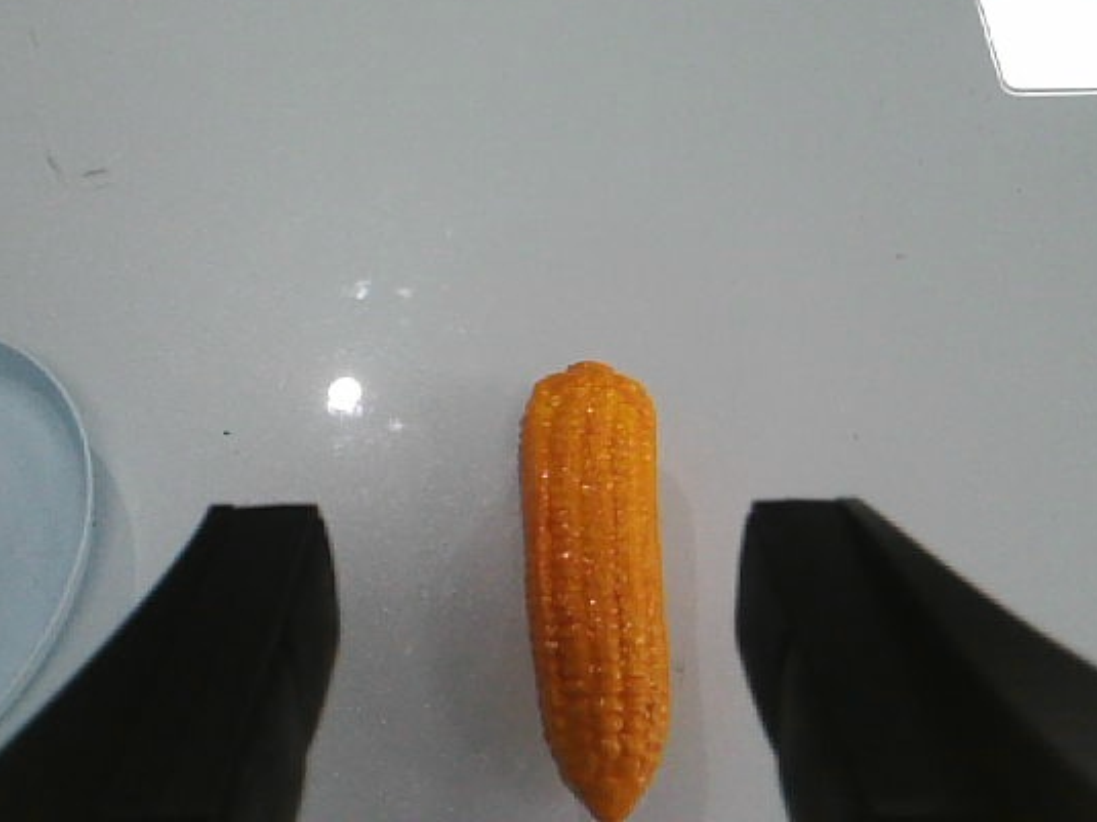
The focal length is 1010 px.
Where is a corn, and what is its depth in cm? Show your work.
Position in the image: (595, 581)
Opposite edges: (525, 596), (665, 587)
Apparent size = √((665 - 525)² + (596 - 587)²) = 140 px
Physical size ≈ 4.2 cm
Depth = focal length × physical size / apparent size = 1010 × 4.2 / 140 = 30.3 cm
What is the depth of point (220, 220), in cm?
44.5
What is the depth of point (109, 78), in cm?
50.4
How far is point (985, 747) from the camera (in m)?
0.073
